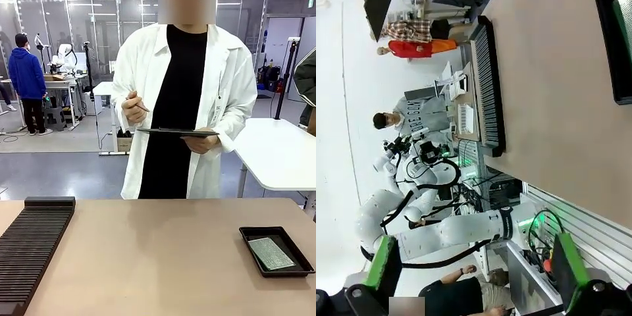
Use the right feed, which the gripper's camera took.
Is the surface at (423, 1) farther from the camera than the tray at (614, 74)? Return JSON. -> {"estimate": true}
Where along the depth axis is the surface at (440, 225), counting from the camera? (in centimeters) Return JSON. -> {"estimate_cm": 102.7}
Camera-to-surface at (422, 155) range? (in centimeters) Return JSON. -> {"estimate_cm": 112.0}
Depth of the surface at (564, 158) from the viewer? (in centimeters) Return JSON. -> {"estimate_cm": 53.7}
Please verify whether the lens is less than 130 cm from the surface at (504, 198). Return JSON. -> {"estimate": false}
